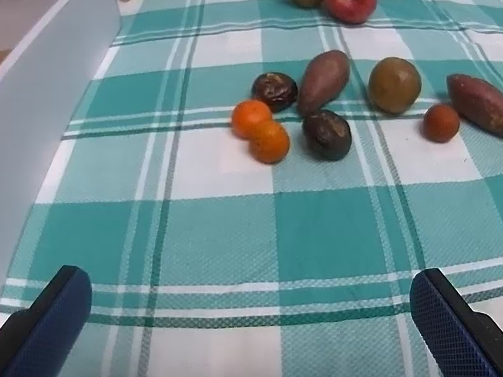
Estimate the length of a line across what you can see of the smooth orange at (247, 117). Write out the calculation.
Actual size ≈ 3.5 cm
Endpoints: (233, 130), (264, 103)
Size in the image = √((264 - 233)² + (130 - 103)²) = 41 px
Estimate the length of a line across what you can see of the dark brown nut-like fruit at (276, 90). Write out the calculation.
Actual size ≈ 4.0 cm
Endpoints: (258, 76), (293, 103)
Size in the image = √((293 - 258)² + (103 - 76)²) = 44 px
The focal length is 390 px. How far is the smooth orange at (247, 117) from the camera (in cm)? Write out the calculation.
Distance = focal length × actual size / size in the image = 390 × 3.5 / 41 = 33.3 cm
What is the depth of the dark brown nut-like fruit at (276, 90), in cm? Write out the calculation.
Distance = focal length × actual size / size in the image = 390 × 4.0 / 44 = 35.5 cm
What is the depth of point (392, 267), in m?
0.230
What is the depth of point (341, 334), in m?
0.203
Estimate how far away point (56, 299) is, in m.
0.086
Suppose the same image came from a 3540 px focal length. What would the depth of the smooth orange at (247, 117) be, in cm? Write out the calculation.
Distance = focal length × actual size / size in the image = 3540 × 3.5 / 41 = 302.2 cm
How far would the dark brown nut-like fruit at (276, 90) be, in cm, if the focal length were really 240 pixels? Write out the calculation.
Distance = focal length × actual size / size in the image = 240 × 4.0 / 44 = 21.8 cm
